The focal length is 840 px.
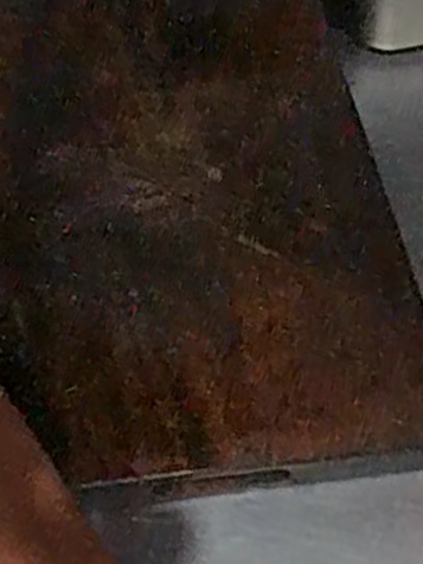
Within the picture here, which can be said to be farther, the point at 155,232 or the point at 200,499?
the point at 155,232

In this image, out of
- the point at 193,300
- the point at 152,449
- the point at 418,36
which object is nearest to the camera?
the point at 152,449

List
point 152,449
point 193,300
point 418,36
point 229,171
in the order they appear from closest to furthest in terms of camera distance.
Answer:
point 152,449
point 193,300
point 229,171
point 418,36

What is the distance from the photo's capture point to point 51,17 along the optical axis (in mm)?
815

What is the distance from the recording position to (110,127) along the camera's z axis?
705 mm

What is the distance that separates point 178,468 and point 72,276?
0.163 m

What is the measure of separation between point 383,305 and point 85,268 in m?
0.211

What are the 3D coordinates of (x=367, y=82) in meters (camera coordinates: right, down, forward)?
(0.162, -0.206, 0.855)

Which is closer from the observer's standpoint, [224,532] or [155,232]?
[224,532]

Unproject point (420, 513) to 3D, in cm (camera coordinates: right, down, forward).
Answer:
(13.0, 14.4, 54.6)

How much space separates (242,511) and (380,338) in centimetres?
14.4

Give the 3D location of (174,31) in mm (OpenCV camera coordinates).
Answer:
(-35, -240, 783)

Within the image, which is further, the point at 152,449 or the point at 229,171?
the point at 229,171

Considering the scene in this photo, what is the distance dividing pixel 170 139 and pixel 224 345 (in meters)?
0.205

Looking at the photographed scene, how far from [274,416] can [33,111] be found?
0.359m

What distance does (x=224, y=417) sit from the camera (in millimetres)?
538

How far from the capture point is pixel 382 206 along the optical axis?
0.645 metres

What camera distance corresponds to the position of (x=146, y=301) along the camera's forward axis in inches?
23.31

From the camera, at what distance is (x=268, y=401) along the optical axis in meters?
0.546

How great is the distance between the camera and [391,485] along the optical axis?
0.555m

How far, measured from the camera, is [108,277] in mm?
602

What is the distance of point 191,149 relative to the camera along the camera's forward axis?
0.684 m

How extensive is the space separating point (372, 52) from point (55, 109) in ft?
1.047
